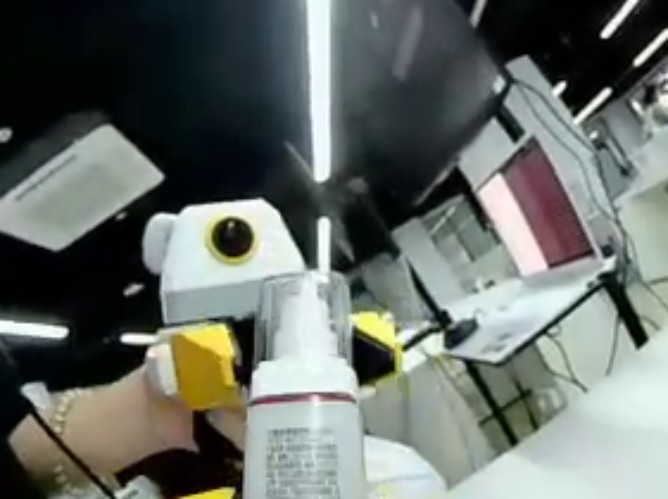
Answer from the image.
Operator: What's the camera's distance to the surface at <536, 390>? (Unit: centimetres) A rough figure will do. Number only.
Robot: 188
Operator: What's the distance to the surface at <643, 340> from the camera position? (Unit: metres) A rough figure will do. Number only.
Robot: 0.84
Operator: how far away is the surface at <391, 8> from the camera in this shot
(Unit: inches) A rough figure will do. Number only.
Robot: 32
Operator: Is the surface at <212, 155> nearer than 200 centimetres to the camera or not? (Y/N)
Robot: N.
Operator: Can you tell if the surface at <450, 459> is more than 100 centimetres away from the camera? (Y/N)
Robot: Y.
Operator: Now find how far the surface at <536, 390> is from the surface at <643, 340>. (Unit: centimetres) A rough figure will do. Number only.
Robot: 113
